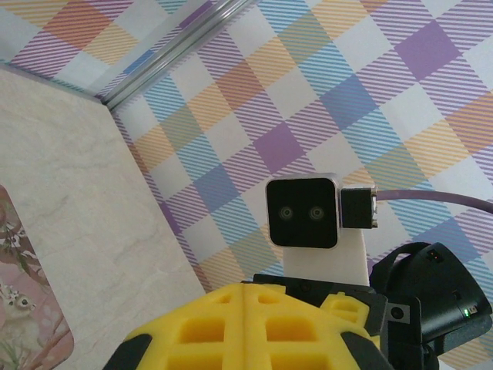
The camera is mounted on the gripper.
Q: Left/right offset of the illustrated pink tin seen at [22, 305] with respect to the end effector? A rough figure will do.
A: left by 7 inches
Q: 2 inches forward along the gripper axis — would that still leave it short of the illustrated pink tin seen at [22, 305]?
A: yes
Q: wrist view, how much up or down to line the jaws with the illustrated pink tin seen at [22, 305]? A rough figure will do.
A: down by 5 inches
